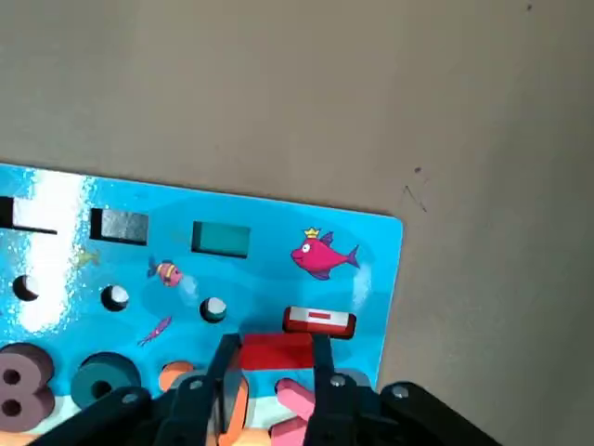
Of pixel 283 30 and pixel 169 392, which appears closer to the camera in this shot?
pixel 169 392

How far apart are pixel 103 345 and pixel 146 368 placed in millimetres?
24

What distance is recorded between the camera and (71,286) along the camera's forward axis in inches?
6.82

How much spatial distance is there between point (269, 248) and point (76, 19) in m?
0.135

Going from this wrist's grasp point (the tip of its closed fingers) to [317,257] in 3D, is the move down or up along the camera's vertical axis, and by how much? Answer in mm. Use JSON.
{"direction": "up", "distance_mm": 39}

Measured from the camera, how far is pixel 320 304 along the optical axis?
0.582 feet

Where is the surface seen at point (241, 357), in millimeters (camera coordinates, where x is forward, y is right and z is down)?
(158, -25, 58)

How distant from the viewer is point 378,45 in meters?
0.164

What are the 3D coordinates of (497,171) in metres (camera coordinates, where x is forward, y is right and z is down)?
(0.173, 0.096, -0.026)

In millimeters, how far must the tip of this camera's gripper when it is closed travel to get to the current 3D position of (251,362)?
14

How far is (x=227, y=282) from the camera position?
0.574ft

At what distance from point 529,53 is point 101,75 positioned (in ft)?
0.651

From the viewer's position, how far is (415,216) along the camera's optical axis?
0.574 feet

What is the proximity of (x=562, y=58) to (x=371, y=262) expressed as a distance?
5.15 inches

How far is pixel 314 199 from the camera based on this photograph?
0.173m

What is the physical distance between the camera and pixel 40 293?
0.173 meters

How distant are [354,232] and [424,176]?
1.71 inches

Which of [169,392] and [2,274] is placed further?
[2,274]

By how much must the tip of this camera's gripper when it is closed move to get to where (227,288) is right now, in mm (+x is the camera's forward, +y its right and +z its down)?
(20, -26, -24)

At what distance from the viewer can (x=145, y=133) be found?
0.549 ft

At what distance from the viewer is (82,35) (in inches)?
6.35

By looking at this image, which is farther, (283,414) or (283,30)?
(283,414)

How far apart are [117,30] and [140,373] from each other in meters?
0.164

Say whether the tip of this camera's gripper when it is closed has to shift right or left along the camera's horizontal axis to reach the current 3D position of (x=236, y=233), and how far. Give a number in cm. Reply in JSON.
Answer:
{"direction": "left", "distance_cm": 2.1}

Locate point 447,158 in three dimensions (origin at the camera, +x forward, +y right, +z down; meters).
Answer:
(0.172, 0.072, -0.032)

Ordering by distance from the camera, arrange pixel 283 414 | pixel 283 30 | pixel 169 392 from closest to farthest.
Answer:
pixel 169 392 < pixel 283 30 < pixel 283 414

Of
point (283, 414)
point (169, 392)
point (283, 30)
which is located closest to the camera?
point (169, 392)
